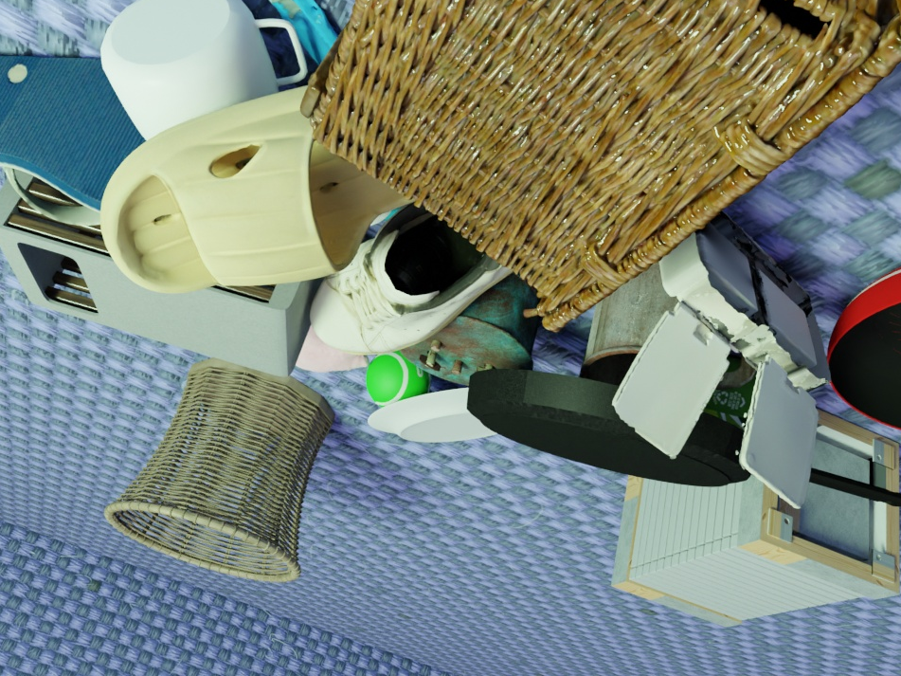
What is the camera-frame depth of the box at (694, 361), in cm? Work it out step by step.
Edge pixels: (743, 232), (668, 457)
Actual span parallel to the image plane ≈ 15.3 cm
Apparent span = √((743 − 668)² + (457 − 232)²) = 237 px
Focal length ≈ 870 px
Distance = focal length × actual span / apparent span = 870 × 15.3 / 237 = 56.2 cm
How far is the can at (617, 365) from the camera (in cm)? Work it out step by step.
Edge pixels: (584, 363), (745, 415)
Actual span parallel to the image plane ≈ 14.3 cm
Apparent span = √((745 − 584)² + (415 − 363)²) = 169 px
Distance = focal length × actual span / apparent span = 870 × 14.3 / 169 = 73.6 cm
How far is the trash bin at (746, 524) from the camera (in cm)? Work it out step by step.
Edge pixels: (615, 561), (898, 508)
Actual span parallel to the image plane ≈ 28.5 cm
Apparent span = √((898 − 615)² + (561 − 508)²) = 288 px
Distance = focal length × actual span / apparent span = 870 × 28.5 / 288 = 86.1 cm
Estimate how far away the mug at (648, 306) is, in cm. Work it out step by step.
Edge pixels: (580, 372), (754, 373)
Actual span parallel to the image plane ≈ 12.8 cm
Apparent span = √((754 − 580)² + (373 − 372)²) = 174 px
Distance = focal length × actual span / apparent span = 870 × 12.8 / 174 = 64.0 cm
